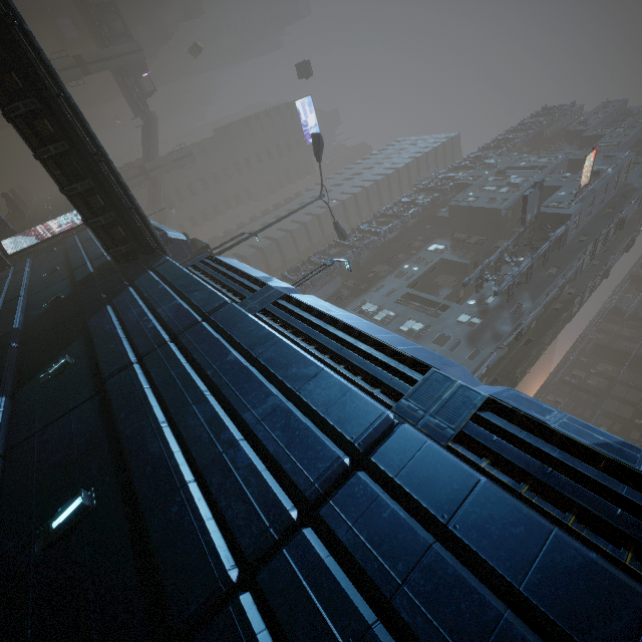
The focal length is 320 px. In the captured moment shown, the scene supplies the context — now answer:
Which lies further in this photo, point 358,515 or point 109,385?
point 109,385

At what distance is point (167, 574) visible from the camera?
13.0 ft

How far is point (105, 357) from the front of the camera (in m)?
8.48

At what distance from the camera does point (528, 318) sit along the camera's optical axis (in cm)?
2456

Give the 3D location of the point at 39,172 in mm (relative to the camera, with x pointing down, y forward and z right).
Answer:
(-36197, 78000, -68372)

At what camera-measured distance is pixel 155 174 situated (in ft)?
171

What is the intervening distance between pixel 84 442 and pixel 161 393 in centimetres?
174

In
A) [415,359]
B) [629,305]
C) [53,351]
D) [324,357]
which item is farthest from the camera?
[629,305]

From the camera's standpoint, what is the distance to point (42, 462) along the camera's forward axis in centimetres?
639

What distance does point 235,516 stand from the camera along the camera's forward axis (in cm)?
427

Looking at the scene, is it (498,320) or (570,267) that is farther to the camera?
(570,267)

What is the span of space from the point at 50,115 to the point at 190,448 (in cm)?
1330

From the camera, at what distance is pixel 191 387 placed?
259 inches

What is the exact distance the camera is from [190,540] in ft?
13.8

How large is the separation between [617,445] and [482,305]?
2443cm

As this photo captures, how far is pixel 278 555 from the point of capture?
3.77 m

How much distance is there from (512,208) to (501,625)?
38959 millimetres

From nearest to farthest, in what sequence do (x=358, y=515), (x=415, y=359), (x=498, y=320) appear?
(x=358, y=515) < (x=415, y=359) < (x=498, y=320)

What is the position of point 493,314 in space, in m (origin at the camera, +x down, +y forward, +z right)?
(-0.52, 25.61, 13.73)

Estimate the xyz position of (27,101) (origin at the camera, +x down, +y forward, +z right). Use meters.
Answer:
(-7.31, 10.70, -9.78)

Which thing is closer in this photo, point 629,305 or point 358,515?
point 358,515

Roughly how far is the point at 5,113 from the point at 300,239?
4428 cm

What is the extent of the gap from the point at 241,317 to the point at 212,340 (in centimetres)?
92
